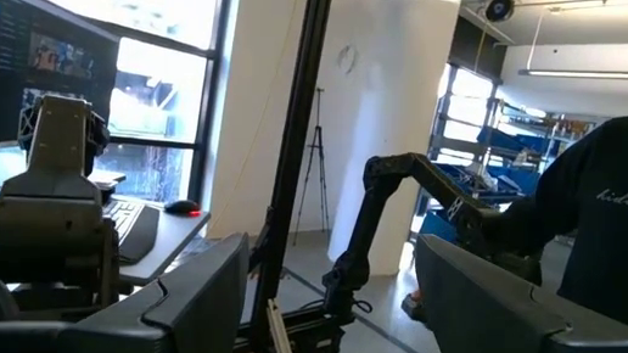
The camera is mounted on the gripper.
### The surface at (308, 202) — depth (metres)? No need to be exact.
Estimated at 3.9m.

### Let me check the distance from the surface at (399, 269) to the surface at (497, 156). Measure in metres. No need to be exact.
Best guess: 1.9m.

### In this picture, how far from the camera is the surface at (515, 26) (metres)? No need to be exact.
4.7m from the camera.

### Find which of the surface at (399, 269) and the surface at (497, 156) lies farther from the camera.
Looks like the surface at (497, 156).

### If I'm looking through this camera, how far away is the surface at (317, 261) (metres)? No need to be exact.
Maybe 3.5m.

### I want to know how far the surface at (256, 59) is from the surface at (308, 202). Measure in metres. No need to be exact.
My estimate is 1.4m.

